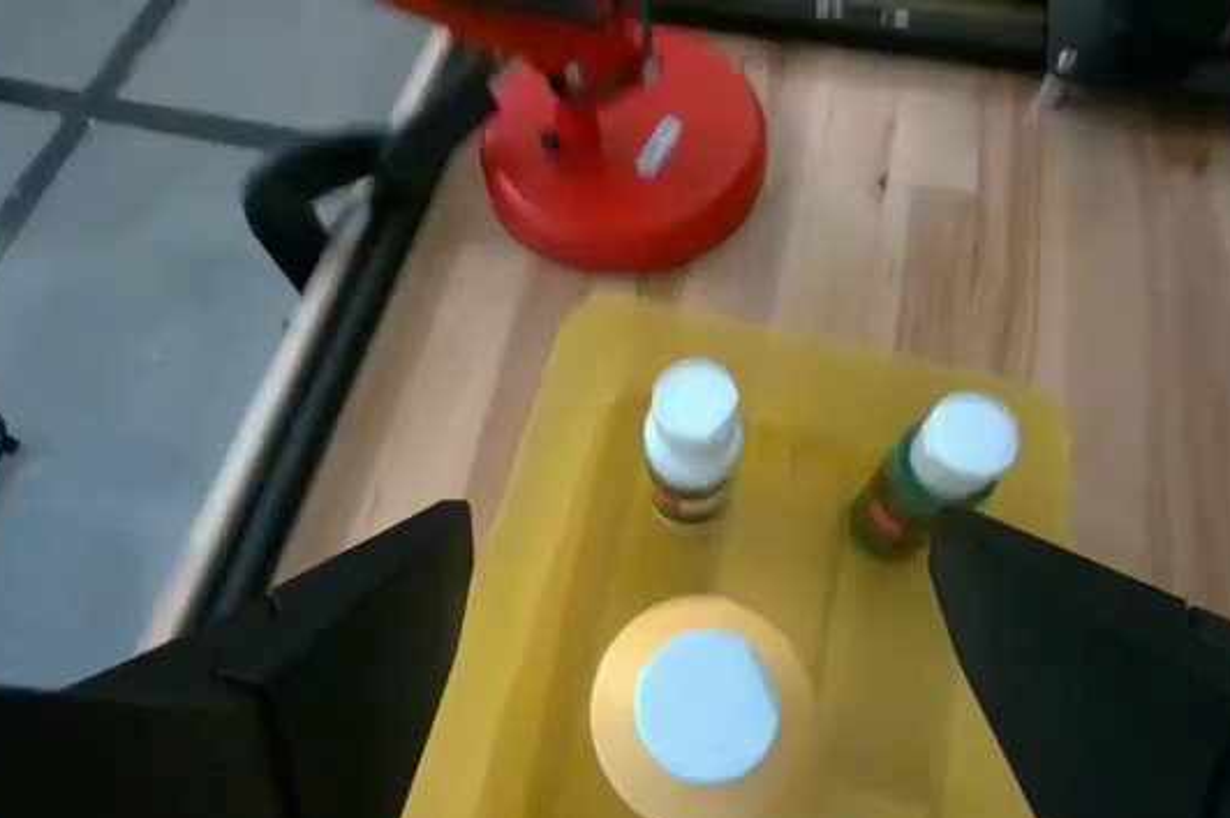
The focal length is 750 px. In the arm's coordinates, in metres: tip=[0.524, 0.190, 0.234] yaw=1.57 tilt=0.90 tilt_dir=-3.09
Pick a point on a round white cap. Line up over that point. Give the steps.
Round white cap: pixel (708, 705)
Where the gripper would land: (707, 627)
Error right in the picture ≈ -0.001 m
Error up in the picture ≈ -0.014 m
Picture right, in the arm's axes = (cos(yaw), sin(yaw)) = (cos(1.57), sin(1.57)) = (0.001, 1.000)
Picture up, in the arm's axes = (-sin(yaw), cos(yaw)) = (-1.000, 0.001)
Move = error right × picture right + error up × picture up = -0.001 × (0.001, 1.000) + (-0.014) × (-1.000, 0.001) = (0.014, -0.001) m
Target = tip + move = (0.524, 0.190) + (0.014, -0.001) = (0.538, 0.189) m
Distance to move = √(0.014² + (-0.001)²) = 0.014 m
Lined up before moving (within 0.02 m)? 0.014 < 0.02, so yes
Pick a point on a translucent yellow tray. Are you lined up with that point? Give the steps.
Translucent yellow tray: pixel (583, 558)
Where the gripper would land: (707, 627)
Error right in the picture ≈ -0.048 m
Error up in the picture ≈ 0.075 m
Picture right, in the arm's axes = (cos(yaw), sin(yaw)) = (cos(1.57), sin(1.57)) = (0.001, 1.000)
Picture up, in the arm's axes = (-sin(yaw), cos(yaw)) = (-1.000, 0.001)
Move = error right × picture right + error up × picture up = -0.048 × (0.001, 1.000) + 0.075 × (-1.000, 0.001) = (-0.075, -0.048) m
Target = tip + move = (0.524, 0.190) + (-0.075, -0.048) = (0.449, 0.142) m
Distance to move = √((-0.075)² + (-0.048)²) = 0.089 m
Lined up (within 0.02 m)? 0.089 ≥ 0.02, so no
